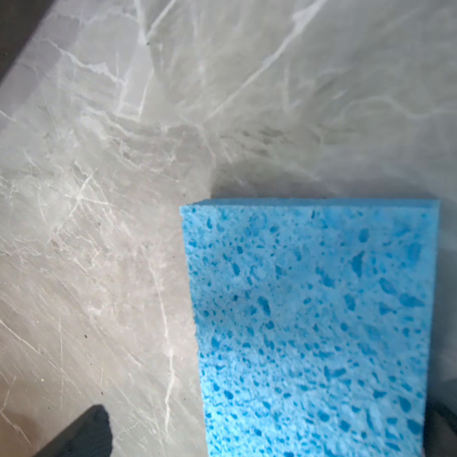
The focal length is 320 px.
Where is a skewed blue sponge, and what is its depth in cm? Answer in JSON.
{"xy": [312, 276], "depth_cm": 9.1}
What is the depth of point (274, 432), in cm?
10.9
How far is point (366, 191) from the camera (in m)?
0.094
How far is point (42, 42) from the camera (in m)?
0.154
